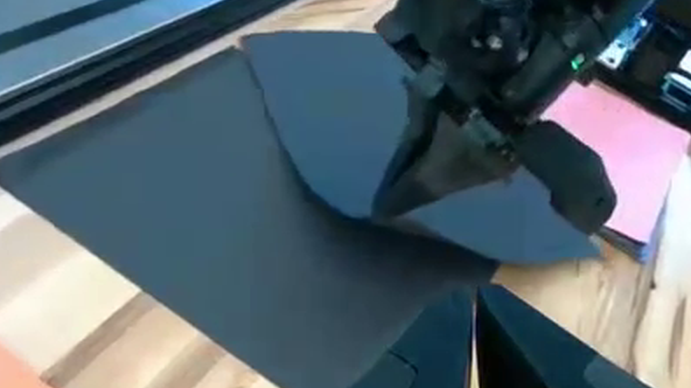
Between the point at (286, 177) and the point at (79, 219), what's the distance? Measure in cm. 13.8 cm
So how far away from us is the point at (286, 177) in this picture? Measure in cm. 43.8 cm
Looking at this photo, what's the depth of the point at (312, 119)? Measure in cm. 49.0 cm
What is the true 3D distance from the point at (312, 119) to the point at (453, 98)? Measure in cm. 20.0 cm
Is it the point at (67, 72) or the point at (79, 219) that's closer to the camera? The point at (79, 219)
